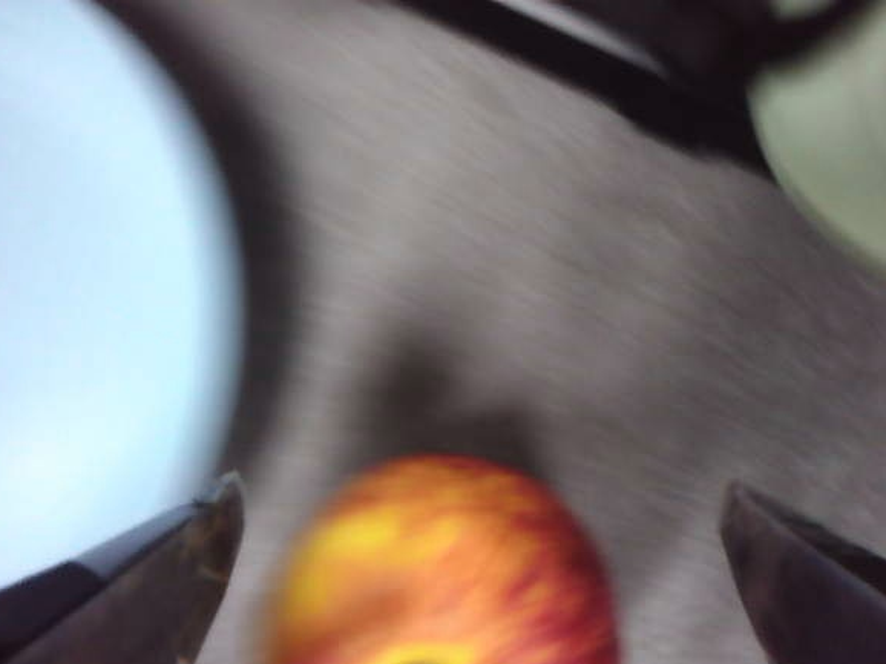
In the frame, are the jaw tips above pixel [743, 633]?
Yes.
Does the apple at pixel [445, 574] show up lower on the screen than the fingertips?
Yes.
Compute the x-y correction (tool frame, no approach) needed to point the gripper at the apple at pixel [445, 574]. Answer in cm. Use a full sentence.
To aim the arm at the apple at pixel [445, 574], jog it 0.7 centimeters left and 0.1 centimeters down.
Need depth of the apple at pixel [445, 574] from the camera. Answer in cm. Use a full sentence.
The apple at pixel [445, 574] is at a depth of 11.4 centimeters.
